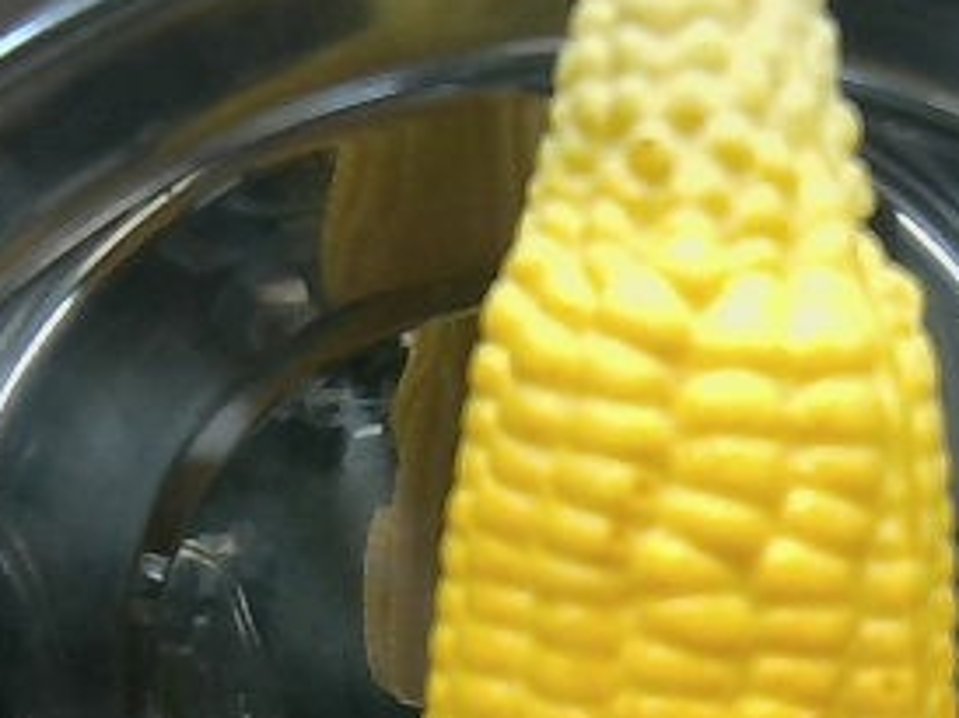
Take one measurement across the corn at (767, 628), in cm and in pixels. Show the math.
Real size ≈ 4.3 cm
Endpoints: (438, 620), (953, 633)
Apparent size = √((953 − 438)² + (633 − 620)²) = 515 px
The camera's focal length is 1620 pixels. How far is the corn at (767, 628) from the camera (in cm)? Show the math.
Depth = focal length × real size / apparent size = 1620 × 4.3 / 515 = 13.5 cm
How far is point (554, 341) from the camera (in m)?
0.128
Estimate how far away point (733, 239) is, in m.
0.127
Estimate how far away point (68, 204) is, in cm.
15.9
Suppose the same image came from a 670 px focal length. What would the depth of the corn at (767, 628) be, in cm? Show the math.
Depth = focal length × real size / apparent size = 670 × 4.3 / 515 = 5.6 cm
